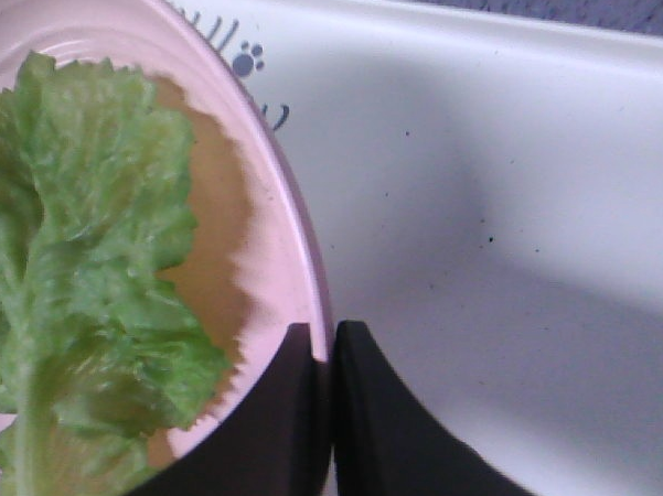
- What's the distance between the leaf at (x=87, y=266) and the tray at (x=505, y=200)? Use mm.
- 147 mm
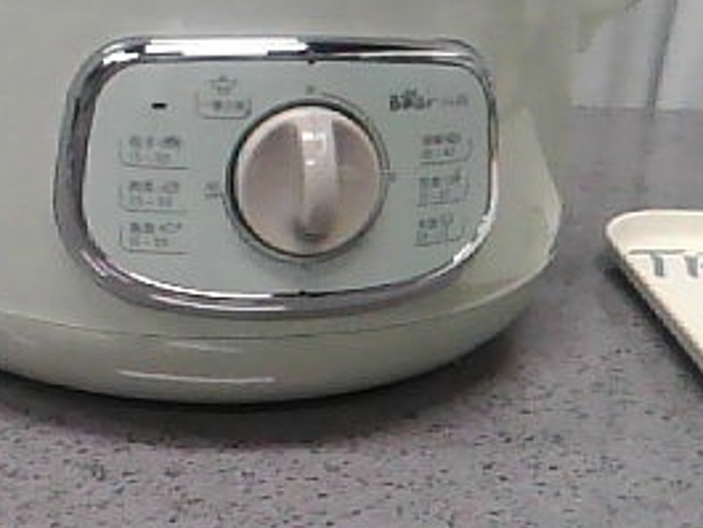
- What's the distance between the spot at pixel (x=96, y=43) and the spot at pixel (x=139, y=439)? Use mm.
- 117 mm
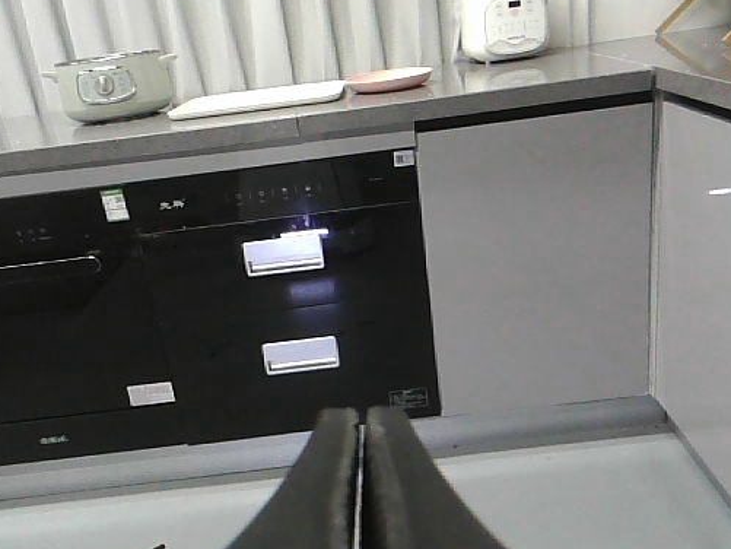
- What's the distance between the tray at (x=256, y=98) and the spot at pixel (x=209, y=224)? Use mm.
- 412 mm
